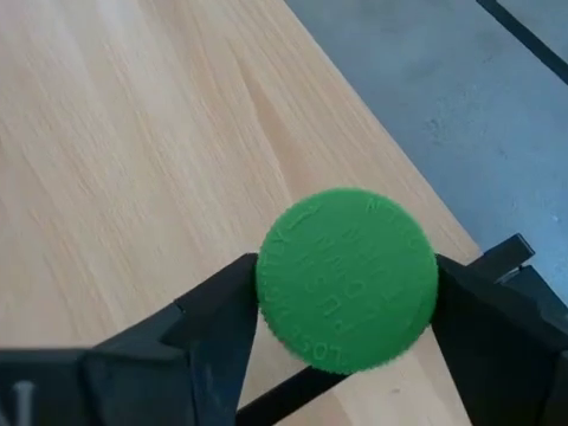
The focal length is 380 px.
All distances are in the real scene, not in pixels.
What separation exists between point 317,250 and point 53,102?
0.703ft

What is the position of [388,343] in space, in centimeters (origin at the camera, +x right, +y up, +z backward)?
(2.3, -2.9, -8.4)

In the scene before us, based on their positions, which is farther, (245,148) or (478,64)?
(478,64)

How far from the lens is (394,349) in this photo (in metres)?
0.084

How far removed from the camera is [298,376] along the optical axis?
0.518ft

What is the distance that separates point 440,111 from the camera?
1.224 metres

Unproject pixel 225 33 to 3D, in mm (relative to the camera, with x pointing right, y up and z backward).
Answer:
(-36, 112, -237)

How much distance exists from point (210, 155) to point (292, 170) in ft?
0.151

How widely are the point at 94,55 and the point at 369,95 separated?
113.3 cm

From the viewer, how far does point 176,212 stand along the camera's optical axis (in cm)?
19.6

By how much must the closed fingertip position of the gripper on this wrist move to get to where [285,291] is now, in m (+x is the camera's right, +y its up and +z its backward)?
(-0.015, 0.000, 0.021)

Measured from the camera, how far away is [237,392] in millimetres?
90

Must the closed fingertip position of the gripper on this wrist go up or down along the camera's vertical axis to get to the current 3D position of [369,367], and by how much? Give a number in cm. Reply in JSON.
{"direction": "down", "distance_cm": 1.7}

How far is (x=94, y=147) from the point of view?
0.707 ft

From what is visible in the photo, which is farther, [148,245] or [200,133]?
[200,133]

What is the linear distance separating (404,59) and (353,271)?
139.1 cm

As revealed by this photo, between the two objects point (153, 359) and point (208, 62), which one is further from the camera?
point (208, 62)

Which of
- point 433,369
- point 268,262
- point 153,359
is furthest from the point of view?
point 433,369

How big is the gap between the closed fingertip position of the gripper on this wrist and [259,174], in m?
0.101

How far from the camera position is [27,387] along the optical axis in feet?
0.118

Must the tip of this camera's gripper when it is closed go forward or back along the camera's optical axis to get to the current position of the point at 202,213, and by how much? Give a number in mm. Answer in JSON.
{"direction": "forward", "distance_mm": 86}

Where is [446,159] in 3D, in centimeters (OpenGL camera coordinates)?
(50.9, 16.8, -116.2)

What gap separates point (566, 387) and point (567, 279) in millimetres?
1232

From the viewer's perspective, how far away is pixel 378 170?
18.9 centimetres

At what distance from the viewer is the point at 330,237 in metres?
0.089

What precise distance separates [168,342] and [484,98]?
1.421 meters

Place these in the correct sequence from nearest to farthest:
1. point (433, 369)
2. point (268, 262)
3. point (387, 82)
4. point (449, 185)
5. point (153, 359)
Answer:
point (153, 359) < point (268, 262) < point (433, 369) < point (449, 185) < point (387, 82)
